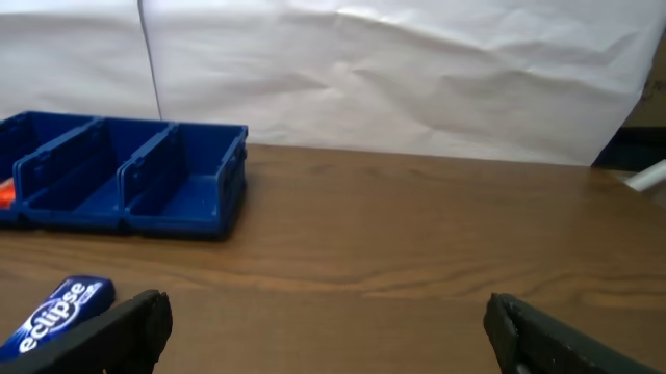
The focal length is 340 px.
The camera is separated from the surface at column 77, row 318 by 25.5 cm.
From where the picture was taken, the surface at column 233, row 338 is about 27.7 cm away.
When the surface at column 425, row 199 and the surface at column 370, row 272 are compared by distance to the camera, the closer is the surface at column 370, row 272.
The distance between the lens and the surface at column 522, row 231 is 44.3 cm.
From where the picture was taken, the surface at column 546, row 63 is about 55.0 cm away.
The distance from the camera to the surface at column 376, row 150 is 62.5 cm.
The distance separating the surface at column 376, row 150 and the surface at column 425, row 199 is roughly 16.7 cm.
